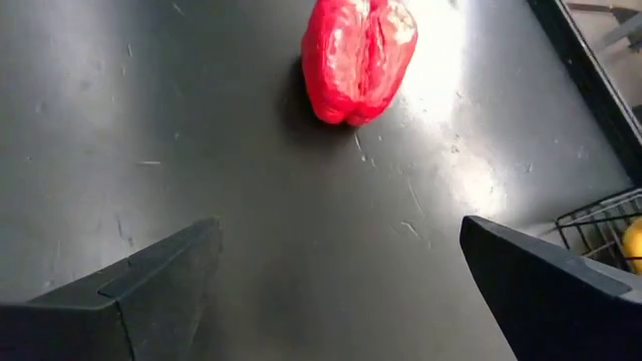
(1) Need depth of pixel (259, 320) from the camera.
Solution: 16.7cm
(2) Tell me the distance from the camera to pixel (44, 90).
Solution: 16.5cm
(3) Check whether the distance from the camera to pixel (503, 337) exceeds 30cm. Answer yes or no.
Solution: no
(4) Can you estimate how far pixel (503, 337) is from pixel (166, 291)?
Solution: 23.2cm
